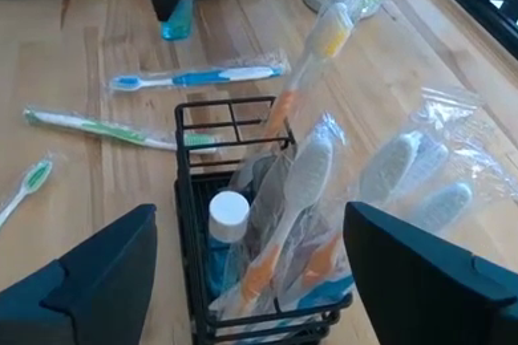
The blue toothbrush located at (191, 78) is at a depth of eighteen inches.
Only counting the approach direction, the small blue bottle located at (177, 25) is forward of the fingertip plane by sixteen inches.
The white cap located at (227, 206) lies ahead of the gripper tips, along the gripper axis, by five inches.
In the left-right direction, the small blue bottle located at (177, 25) is displaced from the claw by two inches to the left.
Relative to the gripper, the blue toothbrush located at (191, 78) is on the left.
